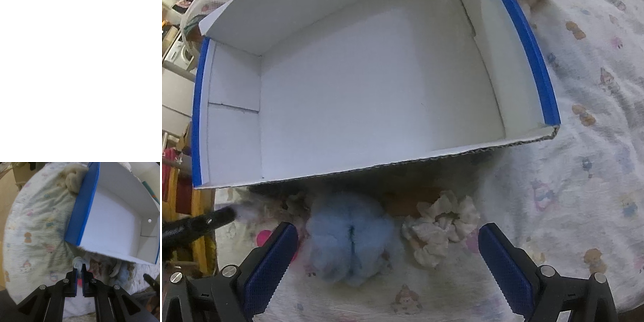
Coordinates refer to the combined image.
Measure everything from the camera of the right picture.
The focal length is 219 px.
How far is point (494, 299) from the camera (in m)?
0.142
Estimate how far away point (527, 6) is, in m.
0.168
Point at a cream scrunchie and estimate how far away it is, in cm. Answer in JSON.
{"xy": [440, 229], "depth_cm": 15.7}
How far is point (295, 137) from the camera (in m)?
0.263
